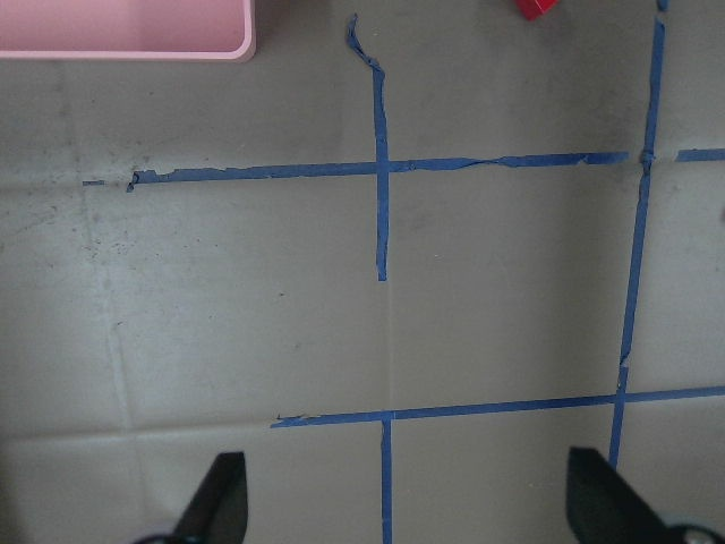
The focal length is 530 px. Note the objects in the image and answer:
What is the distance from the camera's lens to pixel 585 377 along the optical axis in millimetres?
524

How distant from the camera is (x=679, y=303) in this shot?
1.672ft

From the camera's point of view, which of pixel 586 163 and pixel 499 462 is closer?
pixel 586 163

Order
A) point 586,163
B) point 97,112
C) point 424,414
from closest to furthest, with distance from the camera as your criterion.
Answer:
point 97,112 → point 586,163 → point 424,414

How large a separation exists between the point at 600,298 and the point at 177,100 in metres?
0.419

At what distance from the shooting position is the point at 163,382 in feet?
1.610

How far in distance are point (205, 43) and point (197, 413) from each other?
328 millimetres

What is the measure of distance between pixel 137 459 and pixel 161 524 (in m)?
0.078

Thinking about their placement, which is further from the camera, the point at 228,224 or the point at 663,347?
the point at 663,347

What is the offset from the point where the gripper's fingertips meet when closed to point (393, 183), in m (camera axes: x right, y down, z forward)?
(0.013, -0.135, 0.299)

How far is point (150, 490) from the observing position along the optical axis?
1.705 feet

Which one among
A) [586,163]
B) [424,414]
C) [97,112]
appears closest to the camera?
[97,112]

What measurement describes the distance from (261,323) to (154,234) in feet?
0.397

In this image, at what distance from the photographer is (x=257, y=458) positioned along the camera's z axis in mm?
519

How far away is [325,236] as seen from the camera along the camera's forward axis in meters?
0.466

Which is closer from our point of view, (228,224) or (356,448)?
(228,224)

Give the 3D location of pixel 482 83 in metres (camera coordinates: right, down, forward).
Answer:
(0.098, -0.159, 0.443)

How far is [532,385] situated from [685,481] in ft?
0.718

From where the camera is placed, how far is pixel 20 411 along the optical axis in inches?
19.19

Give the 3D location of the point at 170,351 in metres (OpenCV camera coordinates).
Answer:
(-0.178, 0.073, 0.484)

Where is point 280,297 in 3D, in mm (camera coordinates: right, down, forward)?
(-77, 23, 478)

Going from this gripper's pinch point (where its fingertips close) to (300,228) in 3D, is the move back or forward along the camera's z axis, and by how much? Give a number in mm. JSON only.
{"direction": "forward", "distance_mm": 303}

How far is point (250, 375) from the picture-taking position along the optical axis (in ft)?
1.627

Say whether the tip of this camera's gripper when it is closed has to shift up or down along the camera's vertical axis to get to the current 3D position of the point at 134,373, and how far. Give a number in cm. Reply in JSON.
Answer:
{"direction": "down", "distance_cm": 3.6}

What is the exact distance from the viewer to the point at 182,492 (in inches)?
20.59

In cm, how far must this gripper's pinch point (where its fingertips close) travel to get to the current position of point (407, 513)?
43.8

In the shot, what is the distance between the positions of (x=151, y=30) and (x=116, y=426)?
13.94 inches
